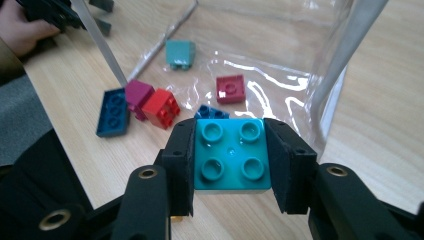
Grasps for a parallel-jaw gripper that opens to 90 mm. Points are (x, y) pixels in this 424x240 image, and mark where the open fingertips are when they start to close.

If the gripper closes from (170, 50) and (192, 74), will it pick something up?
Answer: Yes

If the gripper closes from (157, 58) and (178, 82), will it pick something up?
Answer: No

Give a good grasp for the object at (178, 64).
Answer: [[159, 65], [205, 49]]

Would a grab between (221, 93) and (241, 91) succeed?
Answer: No

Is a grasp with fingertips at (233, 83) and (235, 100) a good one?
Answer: No

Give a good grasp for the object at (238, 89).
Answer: [[208, 95], [254, 89]]

